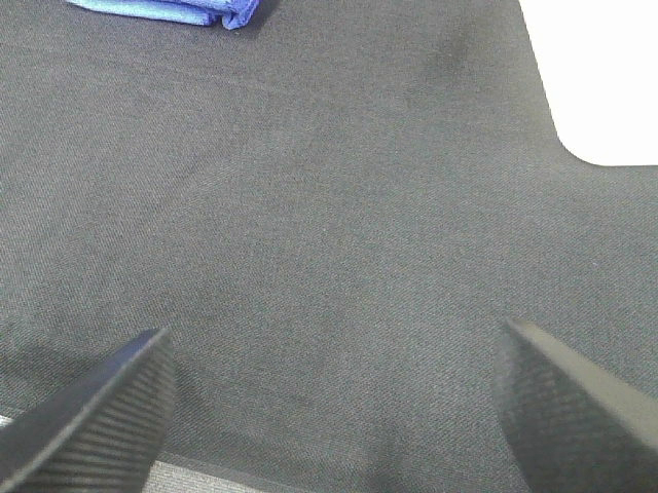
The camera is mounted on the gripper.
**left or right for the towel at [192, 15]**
left

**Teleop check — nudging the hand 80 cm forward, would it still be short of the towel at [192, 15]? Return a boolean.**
false

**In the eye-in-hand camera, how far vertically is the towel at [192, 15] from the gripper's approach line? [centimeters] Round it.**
8 up

